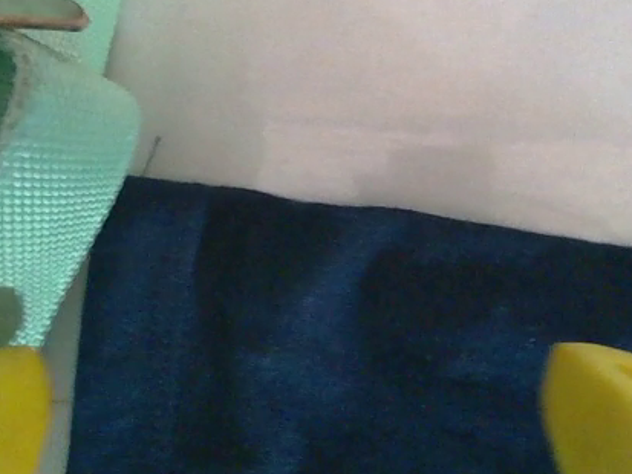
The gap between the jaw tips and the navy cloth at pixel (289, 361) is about 30 mm.
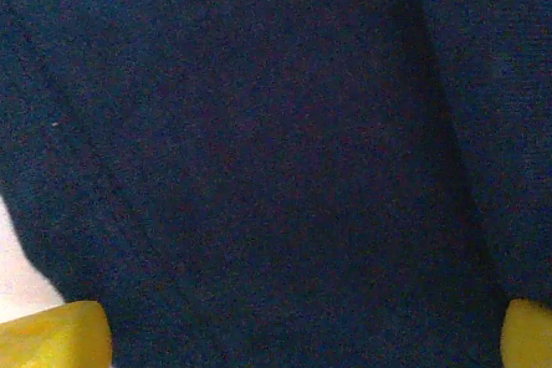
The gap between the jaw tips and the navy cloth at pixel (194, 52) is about 55 mm.
